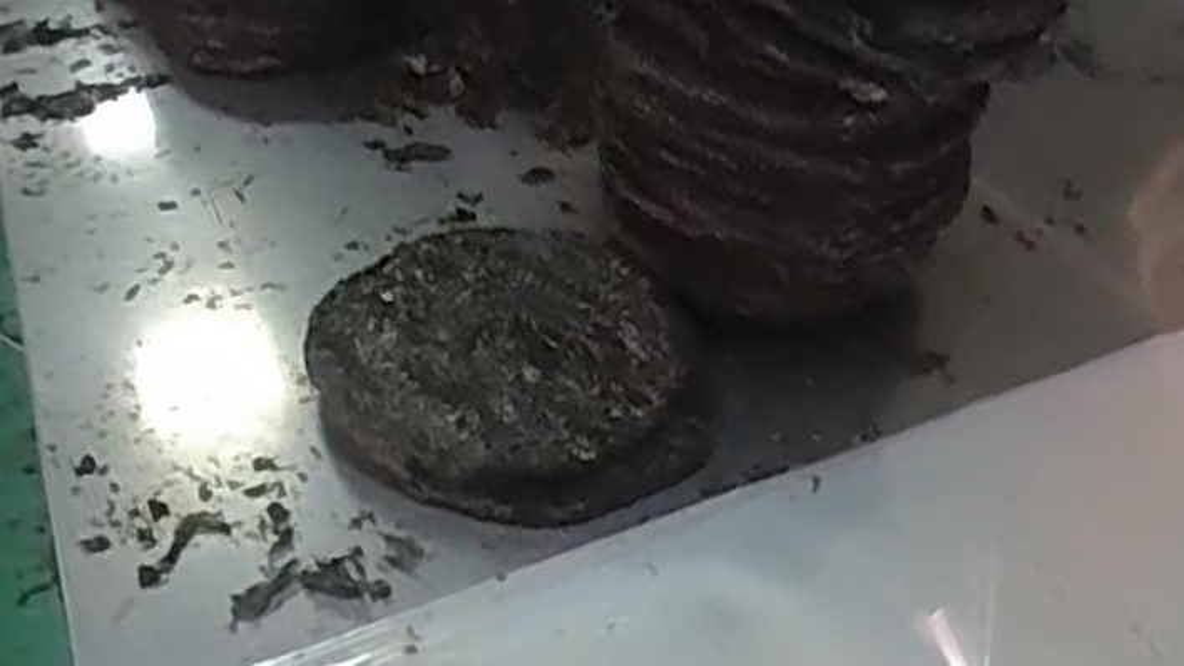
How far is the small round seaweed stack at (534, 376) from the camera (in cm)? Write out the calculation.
Edges: (308, 376), (709, 378)
True size ~ 21.7 cm
Size in pixels = sqrt((709 - 308)**2 + (378 - 376)**2) = 401 px
Focal length ~ 1110 px
Depth = focal length * true size / size in pixels = 1110 * 21.7 / 401 = 60.1 cm
